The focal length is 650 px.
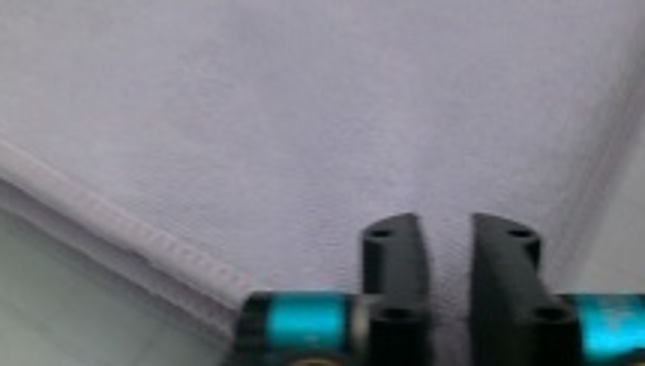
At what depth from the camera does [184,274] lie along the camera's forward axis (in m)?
0.120

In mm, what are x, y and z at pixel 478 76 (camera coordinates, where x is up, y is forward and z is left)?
(27, 167, -40)

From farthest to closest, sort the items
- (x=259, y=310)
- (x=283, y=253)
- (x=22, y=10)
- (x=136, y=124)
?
1. (x=22, y=10)
2. (x=136, y=124)
3. (x=283, y=253)
4. (x=259, y=310)

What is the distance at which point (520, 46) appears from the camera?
17.3 cm

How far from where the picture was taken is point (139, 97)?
161 mm

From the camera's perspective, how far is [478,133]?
0.512 ft

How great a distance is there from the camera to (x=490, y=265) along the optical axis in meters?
0.088

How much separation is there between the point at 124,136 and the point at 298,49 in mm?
51

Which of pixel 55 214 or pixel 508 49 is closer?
pixel 55 214

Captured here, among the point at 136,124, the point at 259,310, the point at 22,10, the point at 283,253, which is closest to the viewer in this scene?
the point at 259,310

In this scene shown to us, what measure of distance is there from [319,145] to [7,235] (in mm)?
78

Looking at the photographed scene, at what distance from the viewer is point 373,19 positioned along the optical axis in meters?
0.179

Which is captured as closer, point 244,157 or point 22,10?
point 244,157

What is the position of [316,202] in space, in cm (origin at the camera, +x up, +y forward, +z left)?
(-0.4, 14.1, 0.1)

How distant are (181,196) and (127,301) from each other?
1.18 inches

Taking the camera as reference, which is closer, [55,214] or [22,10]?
[55,214]

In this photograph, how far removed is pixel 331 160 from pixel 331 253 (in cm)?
2.7

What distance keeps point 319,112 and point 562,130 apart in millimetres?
60

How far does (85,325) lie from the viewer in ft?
0.482

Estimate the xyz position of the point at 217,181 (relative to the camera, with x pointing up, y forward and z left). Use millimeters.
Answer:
(0, 144, 22)

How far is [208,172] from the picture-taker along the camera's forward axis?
0.145m

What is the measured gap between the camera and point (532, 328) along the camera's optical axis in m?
0.071

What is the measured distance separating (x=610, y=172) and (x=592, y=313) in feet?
0.312
